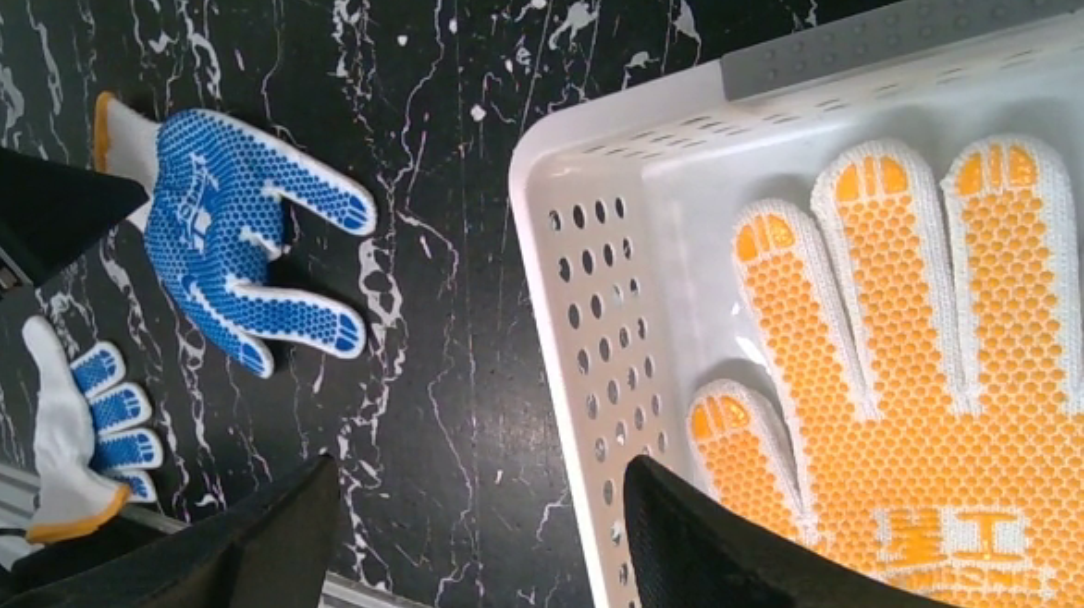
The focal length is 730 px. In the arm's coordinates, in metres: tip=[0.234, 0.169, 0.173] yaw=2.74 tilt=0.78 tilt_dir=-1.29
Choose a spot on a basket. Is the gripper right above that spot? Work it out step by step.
Basket: at (629, 183)
Spot straight below the gripper: (706, 329)
Offset right in the image ≈ -0.027 m
Offset up in the image ≈ 0.054 m
Image right, in the arm's axes = (cos(yaw), sin(yaw)) = (cos(2.74), sin(2.74)) = (-0.920, 0.391)
Image up, in the arm's axes = (-sin(yaw), cos(yaw)) = (-0.391, -0.920)
Move = offset right * image right + offset up * image up = -0.027 * (-0.920, 0.391) + 0.054 * (-0.391, -0.920) = (0.004, -0.060) m
Goal = tip + move = (0.234, 0.169) + (0.004, -0.060) = (0.238, 0.109) m
Distance to move = sqrt(0.004^2 + (-0.060)^2) = 0.060 m
Lined up (within 0.02 m)? 0.060 >= 0.02, so no
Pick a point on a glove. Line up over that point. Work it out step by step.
Glove: at (219, 178)
Spot straight below the gripper: (706, 329)
Offset right in the image ≈ -0.252 m
Offset up in the image ≈ 0.053 m
Image right, in the arm's axes = (cos(yaw), sin(yaw)) = (cos(2.74), sin(2.74)) = (-0.920, 0.391)
Image up, in the arm's axes = (-sin(yaw), cos(yaw)) = (-0.391, -0.920)
Move = offset right * image right + offset up * image up = -0.252 * (-0.920, 0.391) + 0.053 * (-0.391, -0.920) = (0.211, -0.147) m
Goal = tip + move = (0.234, 0.169) + (0.211, -0.147) = (0.445, 0.022) m
Distance to move = sqrt(0.211^2 + (-0.147)^2) = 0.257 m
Lined up before the move (within 0.02 m)? 0.257 >= 0.02, so no
